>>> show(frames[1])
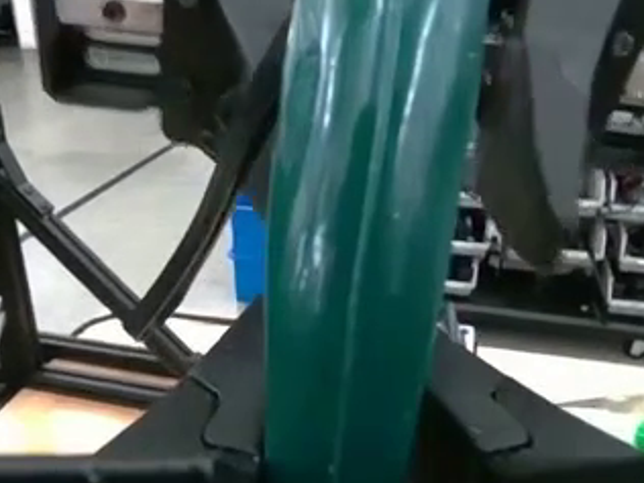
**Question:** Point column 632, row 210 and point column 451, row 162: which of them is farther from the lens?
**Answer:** point column 632, row 210

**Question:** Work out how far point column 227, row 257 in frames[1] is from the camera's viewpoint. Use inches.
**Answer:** 111.9 inches

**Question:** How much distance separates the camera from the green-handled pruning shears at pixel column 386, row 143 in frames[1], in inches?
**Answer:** 2.4 inches

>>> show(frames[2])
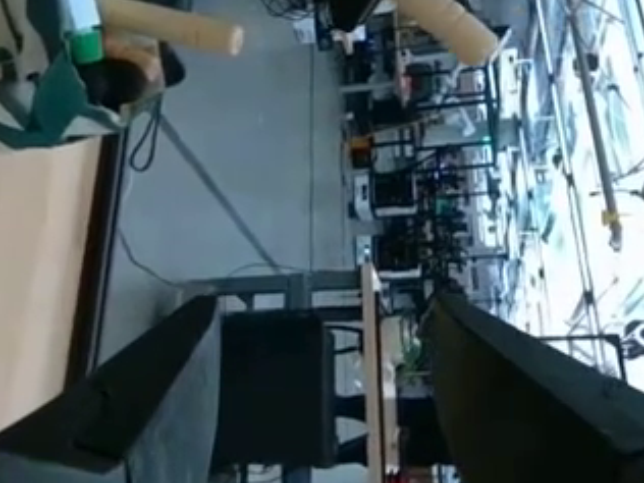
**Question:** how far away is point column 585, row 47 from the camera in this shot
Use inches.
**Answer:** 191.5 inches

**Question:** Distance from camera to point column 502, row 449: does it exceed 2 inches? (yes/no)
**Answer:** yes

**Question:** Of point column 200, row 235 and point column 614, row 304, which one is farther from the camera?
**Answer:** point column 614, row 304

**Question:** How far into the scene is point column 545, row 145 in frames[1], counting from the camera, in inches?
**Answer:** 4.5 inches

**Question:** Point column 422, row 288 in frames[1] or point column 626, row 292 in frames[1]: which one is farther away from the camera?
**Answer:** point column 626, row 292 in frames[1]

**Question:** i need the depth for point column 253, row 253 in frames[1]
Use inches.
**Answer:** 94.5 inches

